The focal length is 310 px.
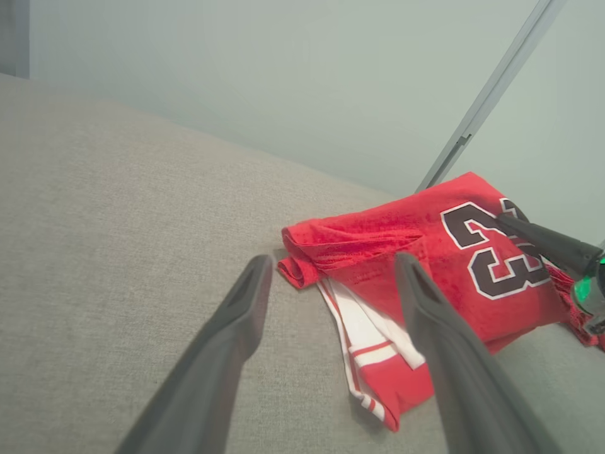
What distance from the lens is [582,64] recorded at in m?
0.696

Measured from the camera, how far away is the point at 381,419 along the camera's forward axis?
18.7 cm

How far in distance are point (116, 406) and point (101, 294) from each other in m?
0.068

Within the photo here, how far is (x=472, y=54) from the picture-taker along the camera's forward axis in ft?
2.275

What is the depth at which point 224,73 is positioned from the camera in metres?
0.706

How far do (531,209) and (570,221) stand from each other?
8.73 inches

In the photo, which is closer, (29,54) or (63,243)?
(63,243)

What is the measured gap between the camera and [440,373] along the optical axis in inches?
2.52

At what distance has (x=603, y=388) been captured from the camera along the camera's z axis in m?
0.320

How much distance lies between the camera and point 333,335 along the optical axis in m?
0.235

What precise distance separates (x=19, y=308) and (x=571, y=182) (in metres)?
1.299

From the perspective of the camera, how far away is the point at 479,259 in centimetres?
24.8

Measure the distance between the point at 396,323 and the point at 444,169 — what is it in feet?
2.437

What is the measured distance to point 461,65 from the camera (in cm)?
70.7

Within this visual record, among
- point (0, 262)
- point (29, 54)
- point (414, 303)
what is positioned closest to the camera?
point (414, 303)

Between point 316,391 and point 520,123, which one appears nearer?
point 316,391

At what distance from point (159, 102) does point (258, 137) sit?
0.742ft

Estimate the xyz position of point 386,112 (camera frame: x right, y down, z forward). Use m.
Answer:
(0.212, -0.288, 0.771)

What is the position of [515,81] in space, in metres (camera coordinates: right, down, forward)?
(0.533, -0.370, 0.722)

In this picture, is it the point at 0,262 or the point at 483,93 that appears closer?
the point at 0,262

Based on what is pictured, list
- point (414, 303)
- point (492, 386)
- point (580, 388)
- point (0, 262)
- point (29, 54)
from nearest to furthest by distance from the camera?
point (492, 386), point (414, 303), point (0, 262), point (580, 388), point (29, 54)

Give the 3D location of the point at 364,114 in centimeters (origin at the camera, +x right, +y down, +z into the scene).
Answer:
(15.6, -28.1, 77.2)

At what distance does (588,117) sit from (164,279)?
1134 millimetres
